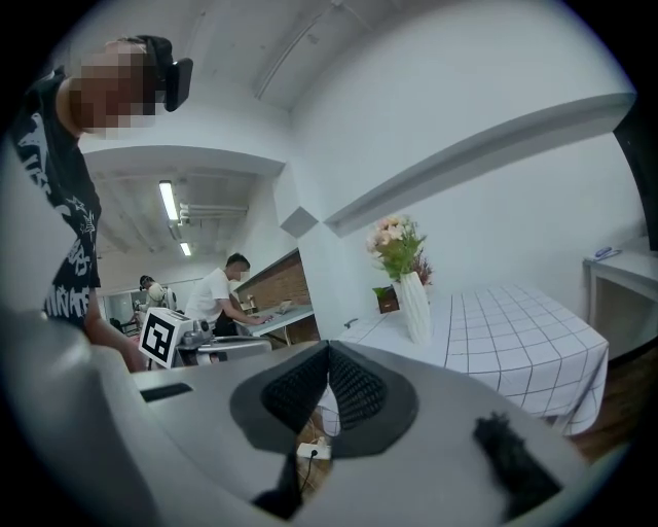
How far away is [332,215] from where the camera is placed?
119.3 centimetres

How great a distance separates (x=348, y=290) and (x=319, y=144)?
4.298ft

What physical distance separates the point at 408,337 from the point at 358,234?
0.906m

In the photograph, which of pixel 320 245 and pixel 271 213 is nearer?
pixel 320 245

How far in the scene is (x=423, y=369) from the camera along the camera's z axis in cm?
6.7

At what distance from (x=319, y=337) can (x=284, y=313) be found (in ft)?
1.945

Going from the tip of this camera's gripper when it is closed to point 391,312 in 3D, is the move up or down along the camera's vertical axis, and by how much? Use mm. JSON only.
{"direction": "down", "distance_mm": 200}

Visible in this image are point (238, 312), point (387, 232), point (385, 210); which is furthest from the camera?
point (238, 312)

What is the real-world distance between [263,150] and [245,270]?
118.0cm

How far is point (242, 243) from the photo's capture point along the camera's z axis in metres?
3.387

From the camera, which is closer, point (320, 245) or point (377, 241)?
point (377, 241)

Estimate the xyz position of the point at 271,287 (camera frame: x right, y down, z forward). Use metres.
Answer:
(-1.071, 0.430, 2.679)

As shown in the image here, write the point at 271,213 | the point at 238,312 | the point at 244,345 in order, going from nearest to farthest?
the point at 244,345, the point at 238,312, the point at 271,213

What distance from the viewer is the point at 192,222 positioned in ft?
8.626

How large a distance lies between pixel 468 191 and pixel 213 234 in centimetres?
512.6

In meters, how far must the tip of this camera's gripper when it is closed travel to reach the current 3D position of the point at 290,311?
1.676

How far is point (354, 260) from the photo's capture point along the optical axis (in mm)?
1284

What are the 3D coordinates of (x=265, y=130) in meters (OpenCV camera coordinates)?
(-0.669, -1.368, 1.222)

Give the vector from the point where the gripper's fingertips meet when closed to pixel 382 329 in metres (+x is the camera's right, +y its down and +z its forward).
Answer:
(0.216, 0.213, 0.474)

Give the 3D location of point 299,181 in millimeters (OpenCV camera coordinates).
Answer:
(-270, -705, 1222)

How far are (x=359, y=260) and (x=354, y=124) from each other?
3.487ft

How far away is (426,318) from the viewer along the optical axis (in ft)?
1.267

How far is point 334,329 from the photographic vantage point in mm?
1287

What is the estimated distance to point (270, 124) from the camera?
1273mm

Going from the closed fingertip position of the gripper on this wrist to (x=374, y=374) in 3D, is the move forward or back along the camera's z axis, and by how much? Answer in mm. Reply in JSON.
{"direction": "back", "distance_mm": 39}

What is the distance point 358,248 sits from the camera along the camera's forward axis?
1241mm
